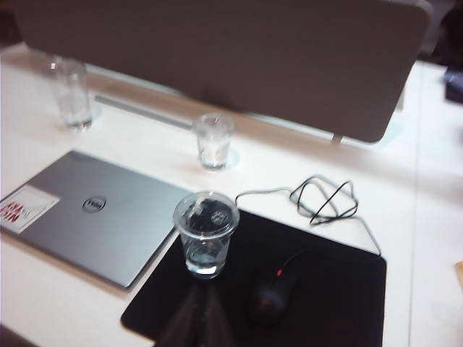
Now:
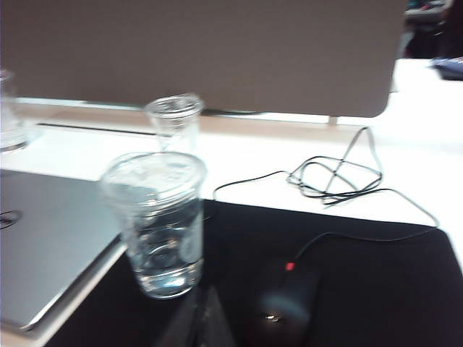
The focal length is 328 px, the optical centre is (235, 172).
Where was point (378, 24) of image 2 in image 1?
[387, 79]
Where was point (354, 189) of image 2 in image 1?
[336, 214]
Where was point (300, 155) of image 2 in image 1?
[304, 173]
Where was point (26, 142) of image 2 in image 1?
[91, 121]
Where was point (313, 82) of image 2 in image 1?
[327, 109]
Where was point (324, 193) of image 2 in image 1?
[314, 214]
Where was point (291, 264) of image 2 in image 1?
[280, 271]
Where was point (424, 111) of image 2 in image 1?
[414, 140]
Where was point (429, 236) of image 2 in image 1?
[373, 262]
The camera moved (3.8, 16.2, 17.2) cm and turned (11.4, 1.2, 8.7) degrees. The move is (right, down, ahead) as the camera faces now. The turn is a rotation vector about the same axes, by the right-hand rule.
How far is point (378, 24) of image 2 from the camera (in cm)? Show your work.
In image 1: (387, 79)
Lens distortion: small
Without the rotation = (387, 79) rotated by (-11.4, -1.2, -8.7) degrees = (363, 127)
Shift in y = 127 - 24 = 103 px
Pixels from centre = 127 - 172 = -45 px
Depth = (focal length * move down - pixels from centre * move ahead) / shift = (328 * 16.2 - (-45) * 17.2) / 103 = (5313.6 - (-774)) / 103 = 6087.6 / 103 = 59.1 cm
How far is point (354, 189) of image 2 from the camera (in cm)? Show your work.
In image 1: (336, 214)
Lens distortion: small
Without the rotation = (336, 214) rotated by (-11.4, -1.2, -8.7) degrees = (343, 266)
Shift in y = 266 - 189 = 77 px
Pixels from centre = 266 - 172 = 94 px
Depth = (focal length * move down - pixels from centre * move ahead) / shift = (328 * 16.2 - 94 * 17.2) / 77 = (5313.6 - 1616.8) / 77 = 3696.8 / 77 = 48.0 cm
